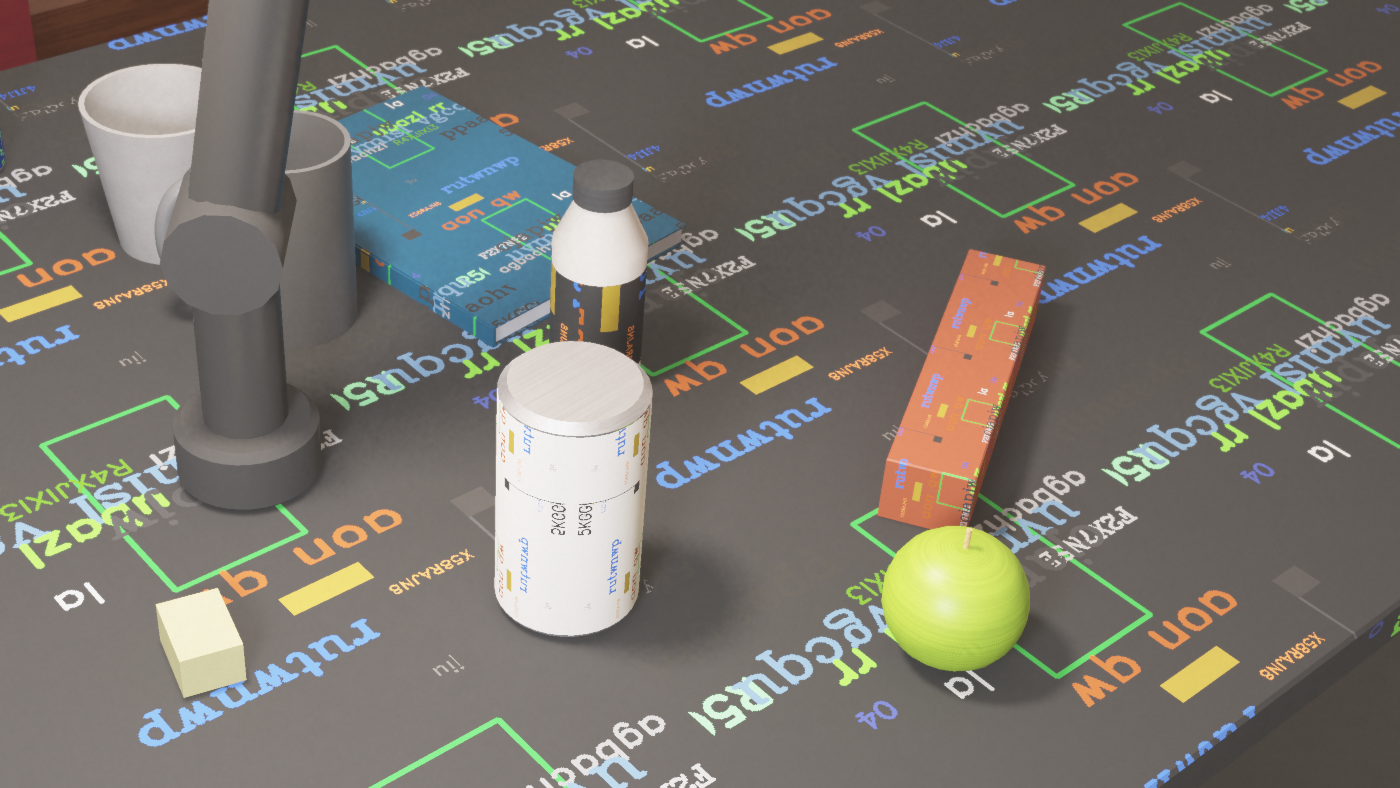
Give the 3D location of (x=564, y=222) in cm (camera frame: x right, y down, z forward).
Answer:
(-6.8, -8.6, 97.0)

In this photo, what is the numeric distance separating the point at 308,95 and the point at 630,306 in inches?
14.88

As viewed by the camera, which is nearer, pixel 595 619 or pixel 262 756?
pixel 262 756

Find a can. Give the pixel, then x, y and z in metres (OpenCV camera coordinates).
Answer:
[570,487], at (-0.054, 0.039, 0.815)

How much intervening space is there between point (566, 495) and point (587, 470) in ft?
0.052

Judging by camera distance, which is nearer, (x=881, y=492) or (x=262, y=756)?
(x=262, y=756)

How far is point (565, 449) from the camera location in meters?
0.803

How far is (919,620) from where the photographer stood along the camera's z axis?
2.759 feet

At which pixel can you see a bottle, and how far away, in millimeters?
(600,262), 961 millimeters

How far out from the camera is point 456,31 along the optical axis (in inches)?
52.89

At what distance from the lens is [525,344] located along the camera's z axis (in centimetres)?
105.1

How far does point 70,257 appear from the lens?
1086 millimetres

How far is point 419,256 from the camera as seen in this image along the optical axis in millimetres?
1089

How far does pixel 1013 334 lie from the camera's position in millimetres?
1027

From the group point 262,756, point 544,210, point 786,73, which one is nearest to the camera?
point 262,756

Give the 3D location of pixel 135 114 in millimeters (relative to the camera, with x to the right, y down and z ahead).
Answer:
(-319, -158, 1095)

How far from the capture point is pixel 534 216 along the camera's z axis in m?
1.132

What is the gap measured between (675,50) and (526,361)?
0.563m

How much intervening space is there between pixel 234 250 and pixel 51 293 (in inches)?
10.42
